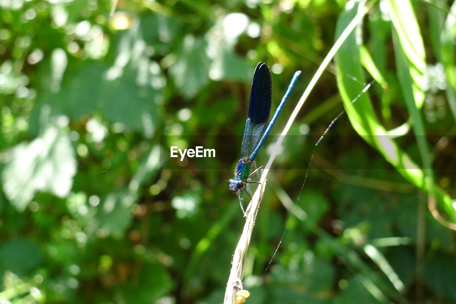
The insect — real length, in m? Answer in JSON. Answer: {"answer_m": 0.052}
How far does the sunlit leaf at (191, 66) lie from the point of view of this shot, in m? Answer in JSON. Answer: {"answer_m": 0.289}
Next: the green leaf at (110, 94) or the insect, which is closer to the camera? Answer in JSON. Answer: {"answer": "insect"}
